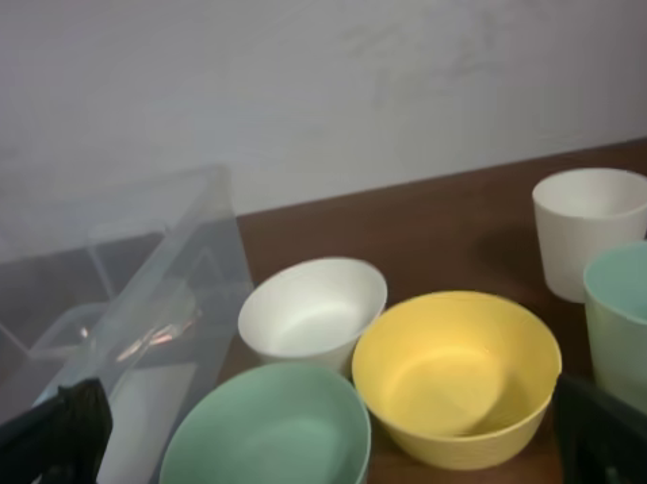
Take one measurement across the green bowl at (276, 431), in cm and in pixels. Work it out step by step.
Actual size ~ 11.5 cm
Edge pixels: (180, 425), (368, 425)
Apparent size = 368 - 180 = 188 px
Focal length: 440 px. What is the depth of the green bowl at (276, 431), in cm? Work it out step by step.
Depth = focal length * actual size / apparent size = 440 * 11.5 / 188 = 26.9 cm
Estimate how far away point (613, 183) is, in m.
0.331
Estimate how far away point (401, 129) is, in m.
0.575
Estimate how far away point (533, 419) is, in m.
0.218
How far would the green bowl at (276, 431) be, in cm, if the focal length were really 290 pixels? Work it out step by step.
Depth = focal length * actual size / apparent size = 290 * 11.5 / 188 = 17.7 cm
